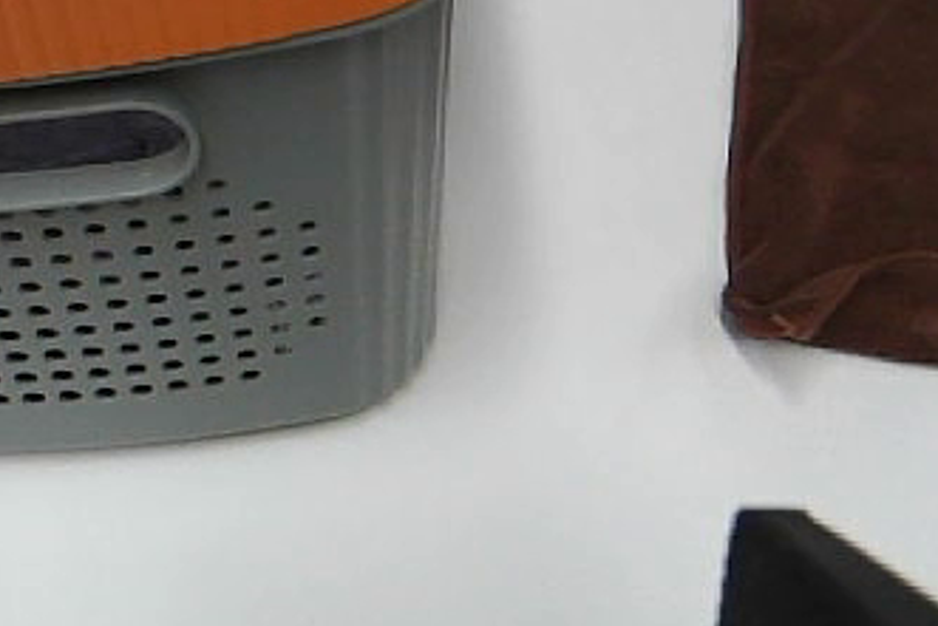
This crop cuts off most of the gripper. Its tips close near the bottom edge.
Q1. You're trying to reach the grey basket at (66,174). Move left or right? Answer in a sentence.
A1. I'd say left.

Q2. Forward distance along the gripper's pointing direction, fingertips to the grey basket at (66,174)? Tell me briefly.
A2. About 209 mm along the axis.

